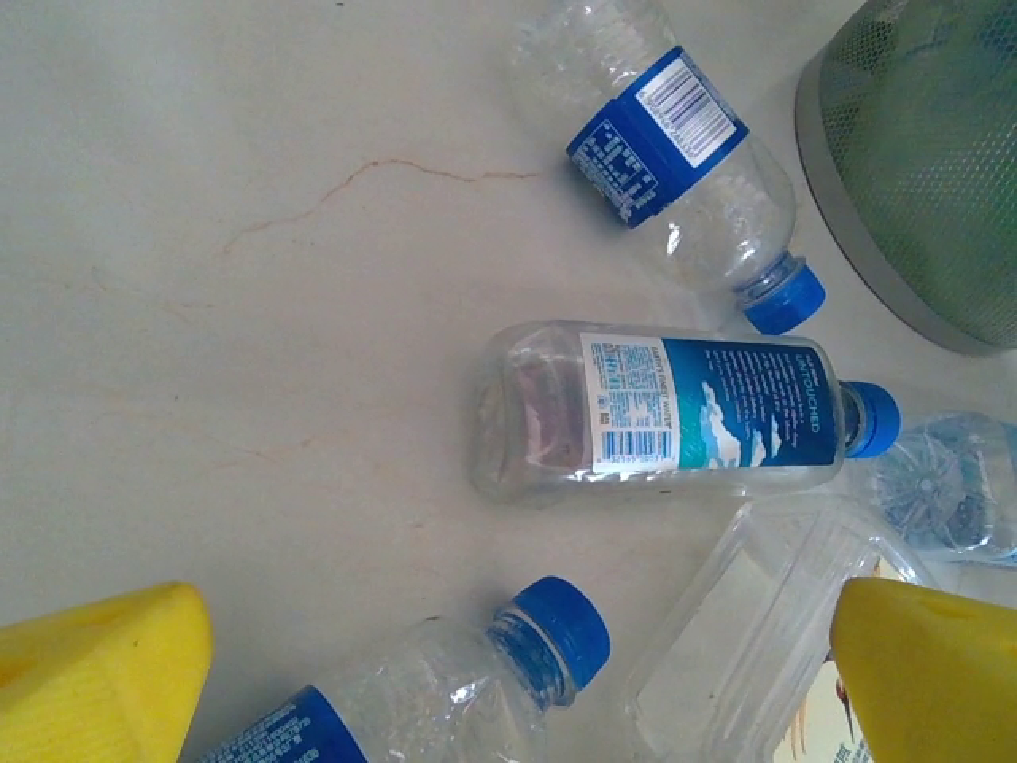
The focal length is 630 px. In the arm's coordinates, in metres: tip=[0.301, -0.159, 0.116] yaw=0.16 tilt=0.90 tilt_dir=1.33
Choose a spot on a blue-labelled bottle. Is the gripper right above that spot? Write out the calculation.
Blue-labelled bottle: pixel (669, 417)
Spot straight below the gripper: (364, 614)
Gap right in the image ≈ 0.071 m
Gap up in the image ≈ 0.053 m
Image right, in the arm's axes = (cos(yaw), sin(yaw)) = (cos(0.16), sin(0.16)) = (0.987, 0.159)
Image up, in the arm's axes = (-sin(yaw), cos(yaw)) = (-0.159, 0.987)
Move = gap right × image right + gap up × image up = 0.071 × (0.987, 0.159) + 0.053 × (-0.159, 0.987) = (0.062, 0.064) m
Goal = tip + move = (0.301, -0.159) + (0.062, 0.064) = (0.363, -0.095) m
Distance to move = √(0.062² + 0.064²) = 0.089 m
Lined up (within 0.02 m)? 0.089 ≥ 0.02, so no
